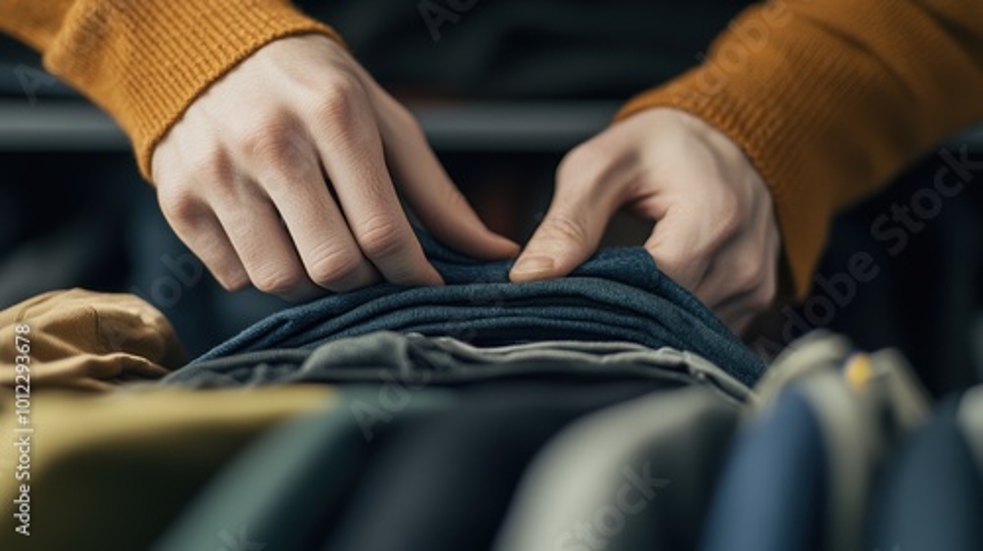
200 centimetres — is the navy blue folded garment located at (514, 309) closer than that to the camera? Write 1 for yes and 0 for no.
1
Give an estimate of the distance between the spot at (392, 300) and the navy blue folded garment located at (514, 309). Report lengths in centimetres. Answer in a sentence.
My estimate is 5.2 centimetres.
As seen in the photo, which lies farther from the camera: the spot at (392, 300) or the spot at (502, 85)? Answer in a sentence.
My answer is the spot at (502, 85).
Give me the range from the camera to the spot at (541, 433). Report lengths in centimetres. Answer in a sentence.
The camera is 63.4 centimetres from the spot at (541, 433).
